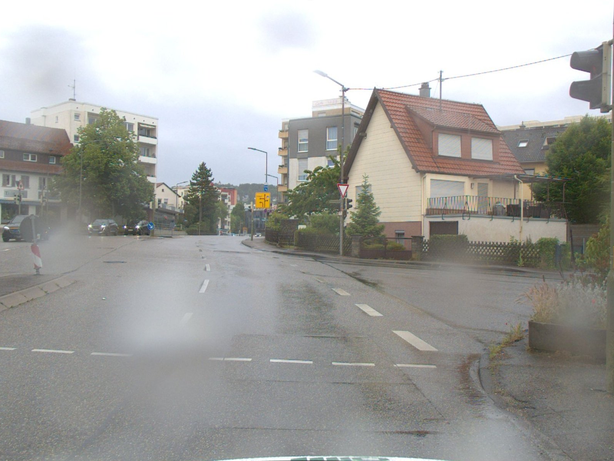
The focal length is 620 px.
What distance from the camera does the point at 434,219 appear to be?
3207 cm

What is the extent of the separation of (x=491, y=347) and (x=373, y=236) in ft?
80.0

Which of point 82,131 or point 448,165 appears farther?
point 82,131

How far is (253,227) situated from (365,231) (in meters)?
31.4

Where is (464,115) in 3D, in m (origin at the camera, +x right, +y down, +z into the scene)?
(9.53, -6.63, 37.57)

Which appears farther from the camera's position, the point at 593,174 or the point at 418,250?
the point at 593,174

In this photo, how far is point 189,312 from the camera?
10.7m

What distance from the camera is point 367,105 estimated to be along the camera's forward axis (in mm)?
36340

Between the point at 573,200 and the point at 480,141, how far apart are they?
922 centimetres

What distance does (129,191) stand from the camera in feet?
235

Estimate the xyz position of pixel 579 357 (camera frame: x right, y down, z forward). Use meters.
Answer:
(3.01, 1.33, 6.85)

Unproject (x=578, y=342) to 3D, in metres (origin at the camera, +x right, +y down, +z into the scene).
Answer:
(3.03, 1.20, 6.93)

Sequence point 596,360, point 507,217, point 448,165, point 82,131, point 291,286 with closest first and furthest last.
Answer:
point 596,360, point 291,286, point 507,217, point 448,165, point 82,131

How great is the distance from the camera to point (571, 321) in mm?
7115

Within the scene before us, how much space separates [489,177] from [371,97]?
8030 mm

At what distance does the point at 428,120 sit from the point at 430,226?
572cm

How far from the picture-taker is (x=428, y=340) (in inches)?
340

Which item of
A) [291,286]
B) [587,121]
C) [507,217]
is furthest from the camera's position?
[587,121]

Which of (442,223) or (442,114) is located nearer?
(442,223)

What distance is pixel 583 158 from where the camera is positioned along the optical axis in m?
39.6

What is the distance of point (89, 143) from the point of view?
7123 cm

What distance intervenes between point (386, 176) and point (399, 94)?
488 centimetres

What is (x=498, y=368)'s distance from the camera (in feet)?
21.5
